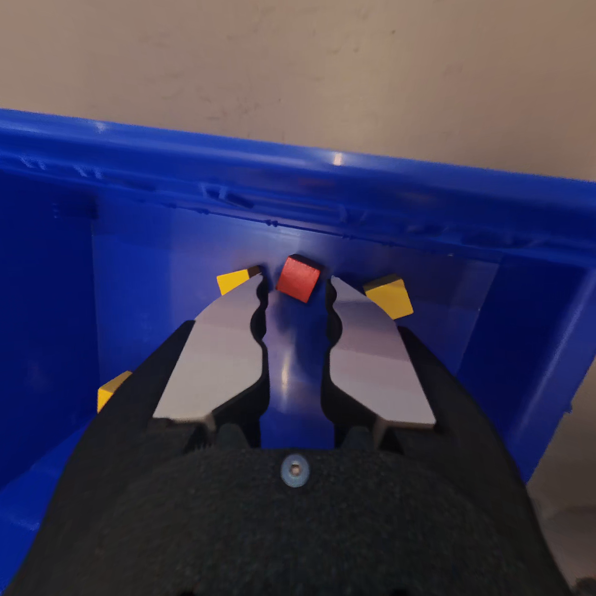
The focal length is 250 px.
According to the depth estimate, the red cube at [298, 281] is 0.139m from the camera.
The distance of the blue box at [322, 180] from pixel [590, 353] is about 0.125m.
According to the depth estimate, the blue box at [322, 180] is 0.056m from the camera.
